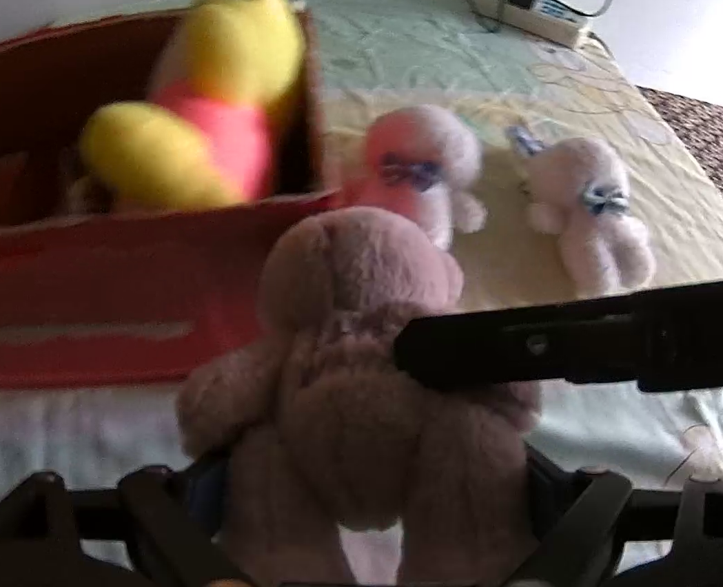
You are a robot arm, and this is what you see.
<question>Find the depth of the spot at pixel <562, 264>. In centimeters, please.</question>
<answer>34.5</answer>
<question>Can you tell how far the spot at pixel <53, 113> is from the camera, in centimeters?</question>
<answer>29.9</answer>
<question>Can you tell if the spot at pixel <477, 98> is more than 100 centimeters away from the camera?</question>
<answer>no</answer>
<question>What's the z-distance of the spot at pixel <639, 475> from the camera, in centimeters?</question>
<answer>25.4</answer>
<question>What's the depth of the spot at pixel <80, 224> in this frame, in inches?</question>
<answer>6.5</answer>
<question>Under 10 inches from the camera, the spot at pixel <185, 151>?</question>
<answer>yes</answer>
